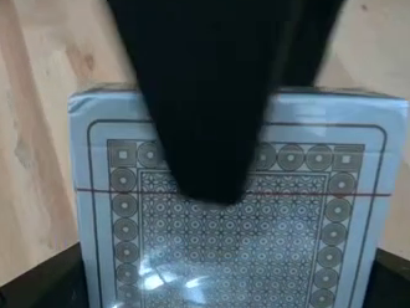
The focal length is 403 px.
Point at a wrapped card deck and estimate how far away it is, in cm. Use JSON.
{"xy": [238, 271], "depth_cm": 8.7}
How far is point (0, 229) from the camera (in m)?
0.326
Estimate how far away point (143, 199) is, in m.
0.082
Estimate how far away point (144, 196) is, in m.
0.082
